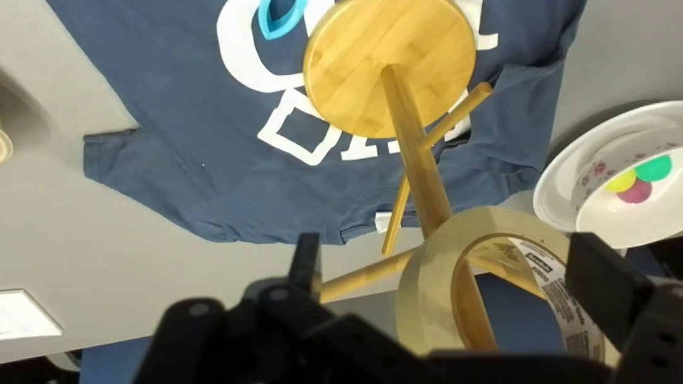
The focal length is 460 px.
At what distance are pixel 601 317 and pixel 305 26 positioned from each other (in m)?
0.35

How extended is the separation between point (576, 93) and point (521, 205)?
0.641 ft

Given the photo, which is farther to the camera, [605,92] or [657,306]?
[605,92]

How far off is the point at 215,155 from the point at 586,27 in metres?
0.40

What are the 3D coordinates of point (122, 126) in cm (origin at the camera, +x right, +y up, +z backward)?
(-22.6, 6.8, -47.8)

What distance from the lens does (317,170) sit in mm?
552

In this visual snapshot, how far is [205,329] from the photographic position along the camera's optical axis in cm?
10.2

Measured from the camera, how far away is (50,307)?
2.368 ft

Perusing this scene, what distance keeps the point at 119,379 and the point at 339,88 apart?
2.839 feet

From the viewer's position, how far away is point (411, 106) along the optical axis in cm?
37.7

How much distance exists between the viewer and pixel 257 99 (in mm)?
465

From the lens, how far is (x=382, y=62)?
0.43 meters

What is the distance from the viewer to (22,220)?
0.57 m

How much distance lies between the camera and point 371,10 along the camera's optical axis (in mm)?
390

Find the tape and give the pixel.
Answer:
[430, 288]

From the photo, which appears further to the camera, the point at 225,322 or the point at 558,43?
the point at 558,43

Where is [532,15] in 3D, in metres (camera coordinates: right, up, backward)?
(0.172, 0.159, -0.406)

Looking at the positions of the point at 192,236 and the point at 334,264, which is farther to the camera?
the point at 334,264
